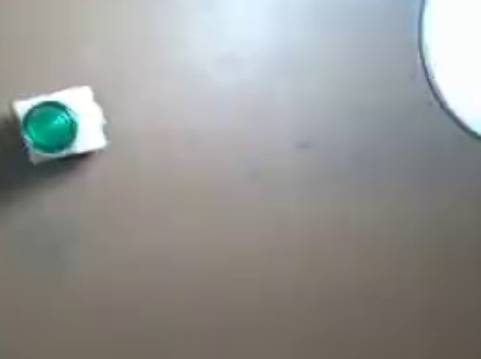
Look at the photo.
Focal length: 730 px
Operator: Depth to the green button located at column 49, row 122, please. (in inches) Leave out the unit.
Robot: 12.5
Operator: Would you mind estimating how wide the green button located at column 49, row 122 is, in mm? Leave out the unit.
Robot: 23
